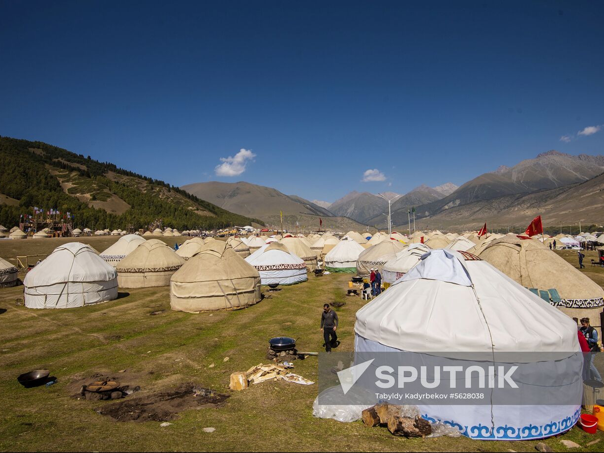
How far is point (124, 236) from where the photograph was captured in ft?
115

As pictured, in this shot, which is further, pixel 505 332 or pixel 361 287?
pixel 361 287

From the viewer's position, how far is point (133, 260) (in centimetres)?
2589

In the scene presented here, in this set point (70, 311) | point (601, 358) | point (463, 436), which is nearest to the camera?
point (463, 436)

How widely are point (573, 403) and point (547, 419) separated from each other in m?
0.76

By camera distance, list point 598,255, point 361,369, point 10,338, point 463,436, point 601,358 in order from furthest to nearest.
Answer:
point 598,255, point 10,338, point 601,358, point 361,369, point 463,436

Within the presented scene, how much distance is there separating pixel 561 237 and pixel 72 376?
75485 millimetres

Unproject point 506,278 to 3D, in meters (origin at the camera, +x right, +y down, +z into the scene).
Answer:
(4.76, 1.21, 8.18)

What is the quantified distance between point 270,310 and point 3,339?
11148mm

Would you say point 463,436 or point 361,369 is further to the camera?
point 361,369

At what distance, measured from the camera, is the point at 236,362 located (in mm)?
10667

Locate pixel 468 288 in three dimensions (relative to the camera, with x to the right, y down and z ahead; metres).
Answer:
(3.60, 1.36, 7.59)

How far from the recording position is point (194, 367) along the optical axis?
410 inches

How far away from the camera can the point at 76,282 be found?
62.9ft

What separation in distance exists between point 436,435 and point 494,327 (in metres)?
2.30

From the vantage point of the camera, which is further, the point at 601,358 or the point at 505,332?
the point at 601,358

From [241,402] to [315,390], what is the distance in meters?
1.84

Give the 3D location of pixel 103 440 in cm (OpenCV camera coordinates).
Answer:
(-347, 374, 593)

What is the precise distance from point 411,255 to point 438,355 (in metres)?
16.4

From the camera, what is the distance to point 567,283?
12.2 m

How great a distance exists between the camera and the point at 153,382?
364 inches

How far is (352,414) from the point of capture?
6.89m

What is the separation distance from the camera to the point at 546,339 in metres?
6.75
